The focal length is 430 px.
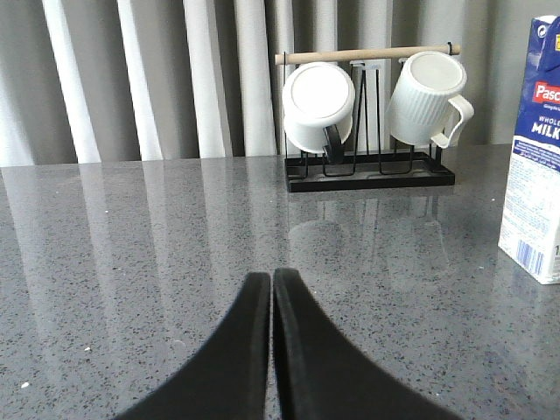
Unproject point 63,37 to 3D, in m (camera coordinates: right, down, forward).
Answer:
(-0.344, -0.243, 0.685)

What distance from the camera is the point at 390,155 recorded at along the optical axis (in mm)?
675

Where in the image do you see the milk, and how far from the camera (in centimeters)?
(535, 149), 34.7 centimeters

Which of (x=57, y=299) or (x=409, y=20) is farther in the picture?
(x=409, y=20)

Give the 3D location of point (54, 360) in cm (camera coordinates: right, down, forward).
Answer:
(-15.0, 11.3, 28.7)

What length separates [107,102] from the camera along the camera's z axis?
2.474 ft

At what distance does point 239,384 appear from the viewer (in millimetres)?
66

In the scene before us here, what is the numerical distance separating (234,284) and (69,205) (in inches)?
12.67

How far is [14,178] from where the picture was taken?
0.695m

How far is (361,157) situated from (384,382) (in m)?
0.628

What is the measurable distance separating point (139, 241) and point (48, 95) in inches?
18.21

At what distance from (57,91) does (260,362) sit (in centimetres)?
81.1

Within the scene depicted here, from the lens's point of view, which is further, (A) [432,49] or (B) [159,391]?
(A) [432,49]

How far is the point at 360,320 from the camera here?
0.309 metres

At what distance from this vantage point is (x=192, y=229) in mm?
474

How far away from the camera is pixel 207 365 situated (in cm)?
7.0

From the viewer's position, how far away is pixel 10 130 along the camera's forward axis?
75.1 cm

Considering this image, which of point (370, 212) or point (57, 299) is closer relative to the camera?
point (57, 299)
